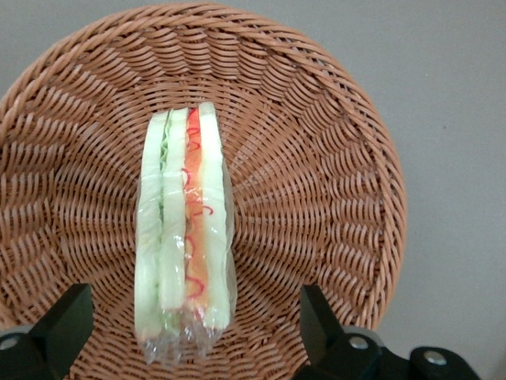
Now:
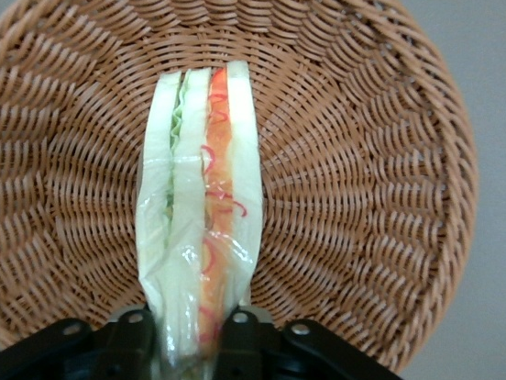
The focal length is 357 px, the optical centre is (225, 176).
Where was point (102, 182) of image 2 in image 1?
[101, 205]
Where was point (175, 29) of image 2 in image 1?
[161, 78]
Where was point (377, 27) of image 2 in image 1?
[319, 79]
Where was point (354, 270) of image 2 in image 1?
[317, 274]
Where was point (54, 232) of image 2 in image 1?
[59, 250]
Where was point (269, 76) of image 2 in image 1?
[239, 115]
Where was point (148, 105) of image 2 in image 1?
[139, 140]
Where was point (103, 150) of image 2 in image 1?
[101, 178]
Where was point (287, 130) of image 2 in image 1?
[255, 158]
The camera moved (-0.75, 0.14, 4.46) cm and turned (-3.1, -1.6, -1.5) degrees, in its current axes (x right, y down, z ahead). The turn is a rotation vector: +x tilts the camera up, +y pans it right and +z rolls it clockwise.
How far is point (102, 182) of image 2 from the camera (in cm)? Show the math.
Match in image 1: (101, 205)
Lens distortion: small
Corrected for the turn = (101, 205) rotated by (3.1, 1.6, 1.5) degrees = (112, 182)
Disparity in x = 112 - 102 = 10 px
Pixels from centre = 112 - 225 = -113 px
Depth = (focal length · move right - pixels from centre · move ahead) / disparity = (357 · (-0.75) - (-113) · 4.46) / 10 = (-267.75 - (-503.98)) / 10 = 236.23 / 10 = 23.6 cm
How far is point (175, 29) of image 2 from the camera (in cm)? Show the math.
Match in image 1: (161, 78)
Lens distortion: small
Corrected for the turn = (161, 78) rotated by (3.1, 1.6, 1.5) degrees = (173, 56)
Disparity in y = 56 - 29 = 27 px
Pixels from centre = 56 - 176 = -120 px
Depth = (focal length · move down - pixels from centre · move ahead) / disparity = (357 · 0.14 - (-120) · 4.46) / 27 = (49.98 - (-535.2)) / 27 = 585.18 / 27 = 21.7 cm
